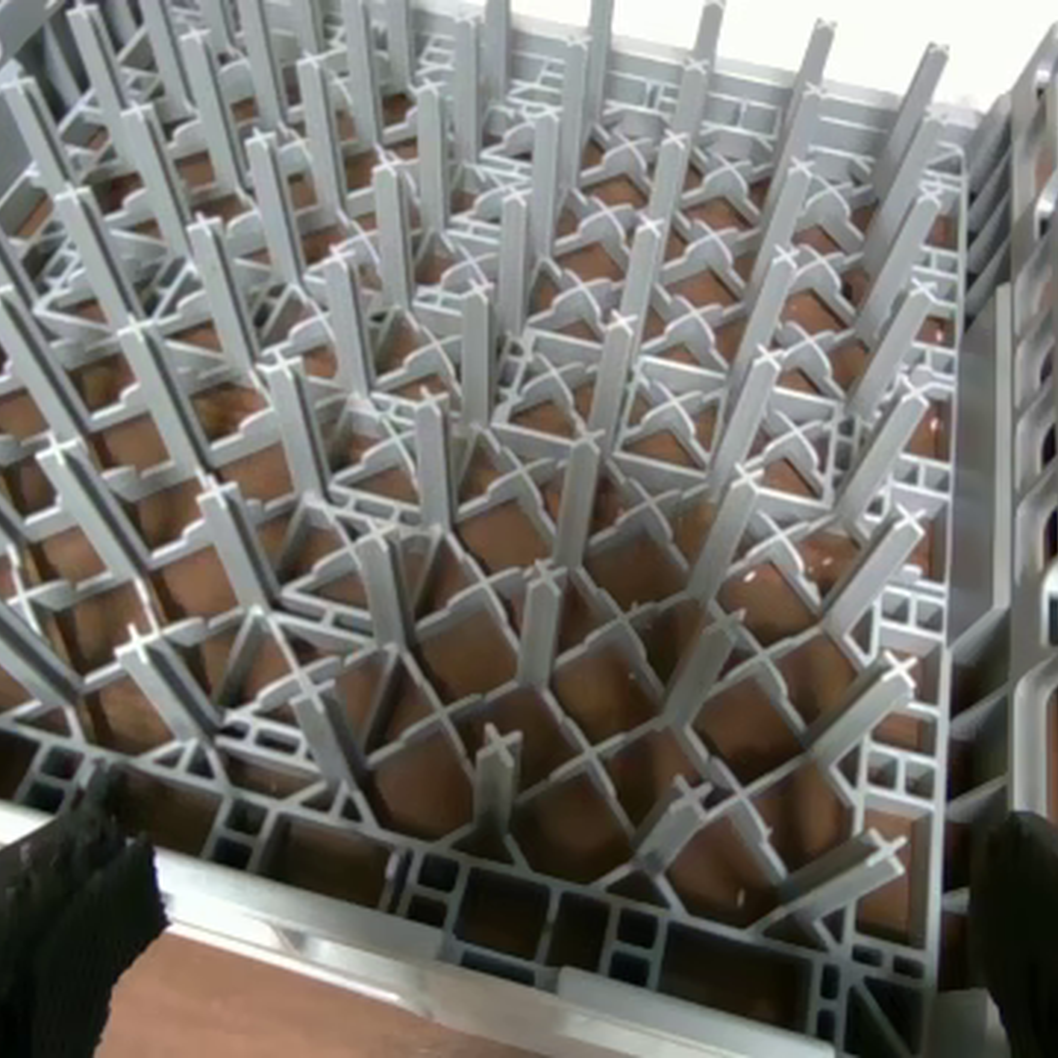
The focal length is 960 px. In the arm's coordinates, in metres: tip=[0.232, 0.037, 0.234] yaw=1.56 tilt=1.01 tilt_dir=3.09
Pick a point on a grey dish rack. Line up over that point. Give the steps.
Grey dish rack: at (1038, 442)
Spot straight below the gripper: (492, 1007)
Offset right in the image: about 0.193 m
Offset up in the image: about 0.187 m
Image right, in the arm's axes = (cos(yaw), sin(yaw)) = (cos(1.56), sin(1.56)) = (0.011, 1.000)
Image up, in the arm's axes = (-sin(yaw), cos(yaw)) = (-1.000, 0.011)
Move = offset right * image right + offset up * image up = 0.193 * (0.011, 1.000) + 0.187 * (-1.000, 0.011) = (-0.185, 0.195) m
Target = tip + move = (0.232, 0.037) + (-0.185, 0.195) = (0.047, 0.232) m
Distance to move = sqrt((-0.185)^2 + 0.195^2) = 0.269 m
Lined up to begin with (within 0.02 m)? 0.269 >= 0.02, so no
